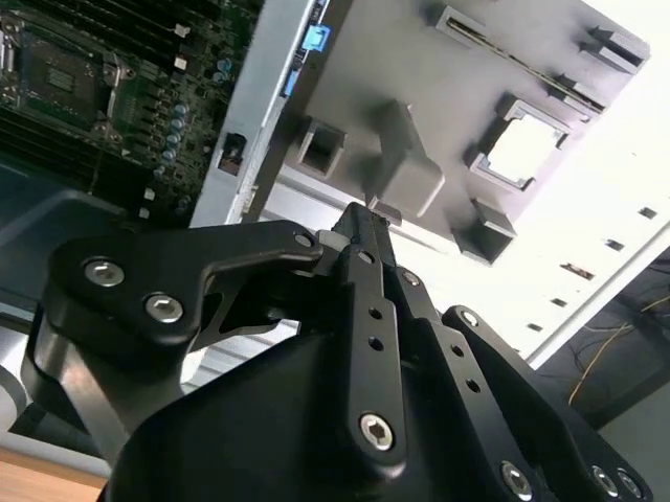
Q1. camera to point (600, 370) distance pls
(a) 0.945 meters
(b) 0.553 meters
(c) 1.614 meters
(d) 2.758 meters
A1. c

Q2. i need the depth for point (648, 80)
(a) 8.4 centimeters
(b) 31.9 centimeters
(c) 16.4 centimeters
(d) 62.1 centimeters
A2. b

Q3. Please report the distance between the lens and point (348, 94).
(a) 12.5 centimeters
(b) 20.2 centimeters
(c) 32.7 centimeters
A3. c

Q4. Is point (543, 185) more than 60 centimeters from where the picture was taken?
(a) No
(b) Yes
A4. a

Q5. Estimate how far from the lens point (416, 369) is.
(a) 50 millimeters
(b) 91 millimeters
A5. b

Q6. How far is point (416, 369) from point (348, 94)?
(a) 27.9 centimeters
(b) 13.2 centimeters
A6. a

